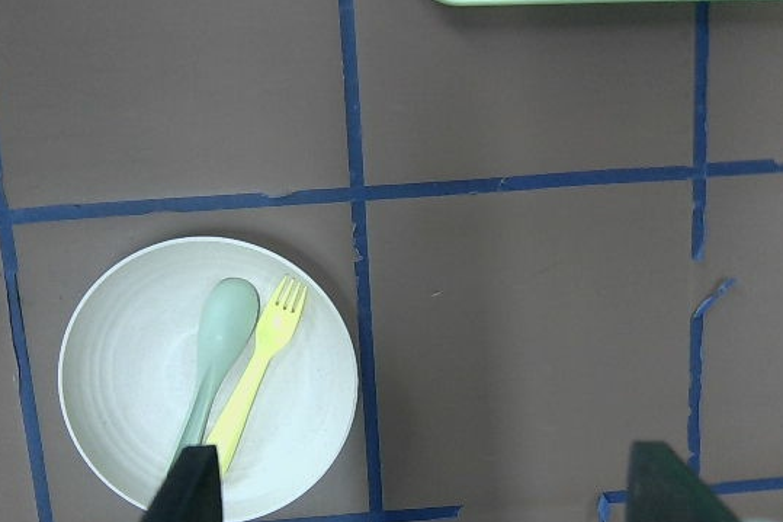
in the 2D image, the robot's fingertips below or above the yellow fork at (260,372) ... Below.
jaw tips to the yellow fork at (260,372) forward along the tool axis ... 30 cm.
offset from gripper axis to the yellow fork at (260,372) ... Left 10 cm, down 8 cm.
